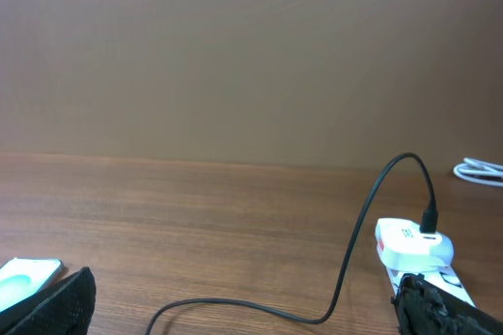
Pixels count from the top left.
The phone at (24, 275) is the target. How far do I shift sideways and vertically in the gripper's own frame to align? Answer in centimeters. 24.8 cm left, then 17.6 cm down
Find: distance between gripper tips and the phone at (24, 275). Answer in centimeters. approx. 36.0 cm
